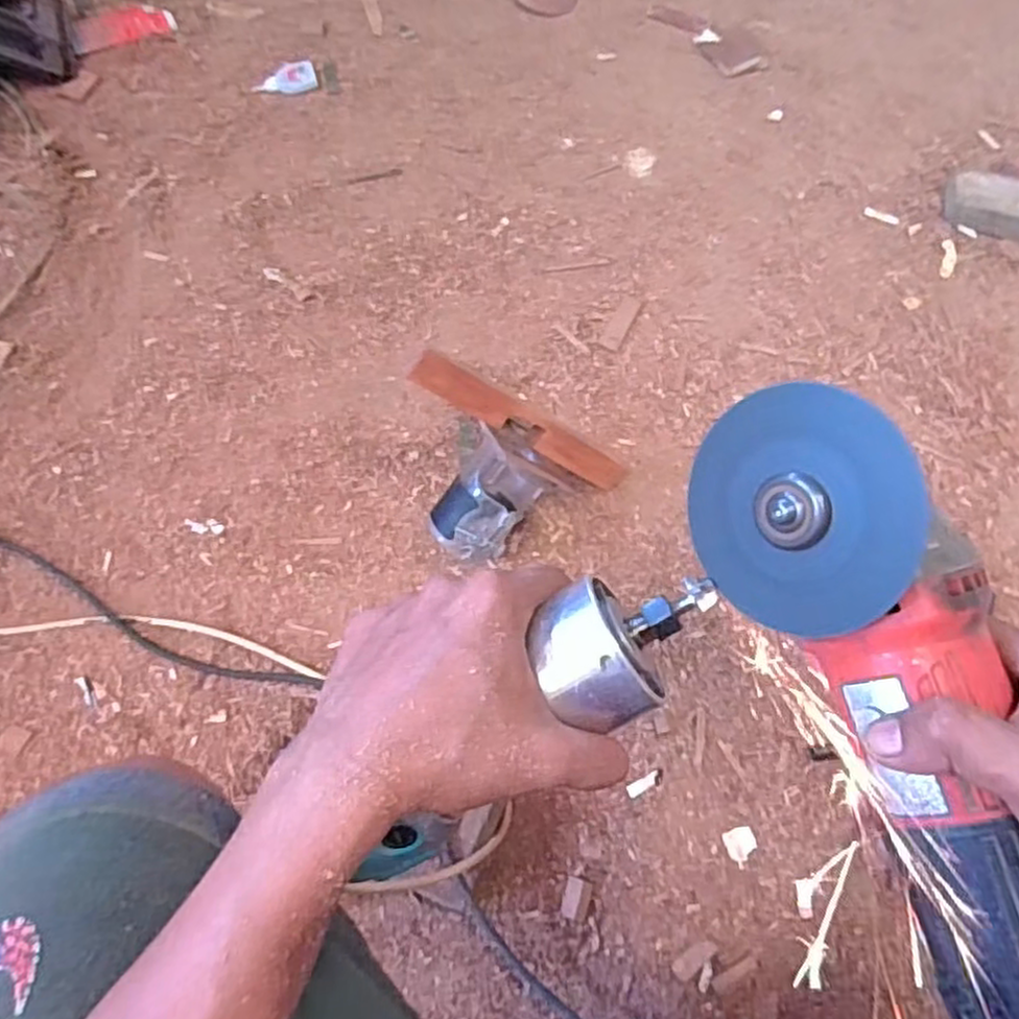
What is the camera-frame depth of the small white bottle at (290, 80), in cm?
99.2
